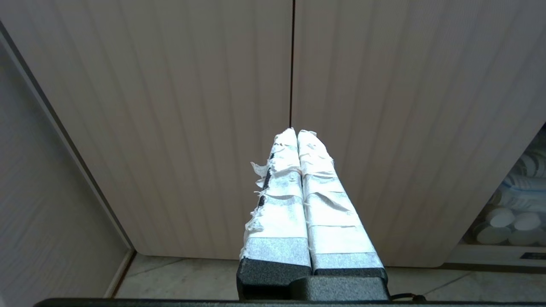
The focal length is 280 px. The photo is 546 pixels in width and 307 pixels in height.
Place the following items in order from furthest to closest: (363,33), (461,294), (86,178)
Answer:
(461,294)
(86,178)
(363,33)

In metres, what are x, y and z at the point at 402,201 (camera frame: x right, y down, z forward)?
(0.265, 0.089, 0.569)

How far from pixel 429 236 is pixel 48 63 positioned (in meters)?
0.803

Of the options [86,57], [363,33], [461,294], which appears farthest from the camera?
[461,294]

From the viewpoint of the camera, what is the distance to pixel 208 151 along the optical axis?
50.6 centimetres

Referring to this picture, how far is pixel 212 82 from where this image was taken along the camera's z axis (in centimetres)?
42.1

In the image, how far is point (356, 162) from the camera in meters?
0.510

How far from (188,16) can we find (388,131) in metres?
0.350

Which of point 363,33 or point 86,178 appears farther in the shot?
point 86,178

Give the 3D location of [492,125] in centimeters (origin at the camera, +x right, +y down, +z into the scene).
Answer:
(35.4, -5.2, 44.5)

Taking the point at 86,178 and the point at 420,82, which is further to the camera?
the point at 86,178

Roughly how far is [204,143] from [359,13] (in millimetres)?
313

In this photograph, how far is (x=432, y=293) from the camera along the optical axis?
0.724 meters

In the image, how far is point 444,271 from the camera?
766mm

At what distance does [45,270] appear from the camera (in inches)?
20.61

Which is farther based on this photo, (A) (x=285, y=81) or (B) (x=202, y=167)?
(B) (x=202, y=167)

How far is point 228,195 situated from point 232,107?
206mm

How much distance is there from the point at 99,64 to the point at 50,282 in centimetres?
43.4

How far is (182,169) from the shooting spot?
0.536 meters

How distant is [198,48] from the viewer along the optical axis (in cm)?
39.0

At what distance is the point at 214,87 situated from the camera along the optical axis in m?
0.426

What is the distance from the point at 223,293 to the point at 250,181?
34.3cm

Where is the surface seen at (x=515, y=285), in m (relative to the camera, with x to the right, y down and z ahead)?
(0.646, 0.342, 0.738)
